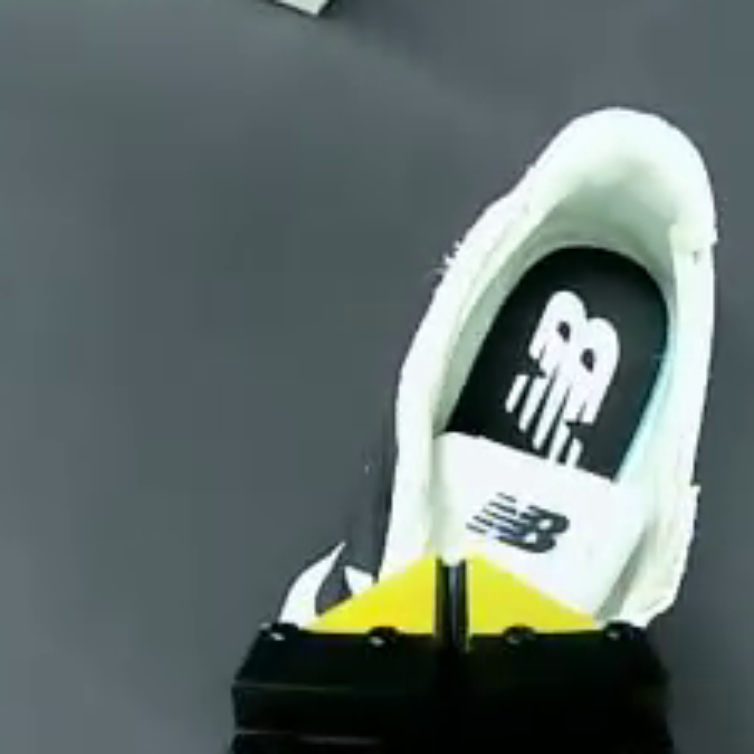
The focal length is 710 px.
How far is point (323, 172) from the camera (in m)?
0.294
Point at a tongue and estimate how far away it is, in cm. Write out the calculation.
Position in the image: (544, 521)
Edges: (437, 490), (630, 558)
Size in the image = sqrt((630 - 437)^2 + (558 - 490)^2) = 205 px
True size: about 4.3 cm
Depth = focal length * true size / size in the image = 710 * 4.3 / 205 = 14.9 cm
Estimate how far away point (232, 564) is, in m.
0.248
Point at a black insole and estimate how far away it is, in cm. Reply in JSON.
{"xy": [564, 370], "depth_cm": 22.7}
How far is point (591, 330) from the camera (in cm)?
23.0
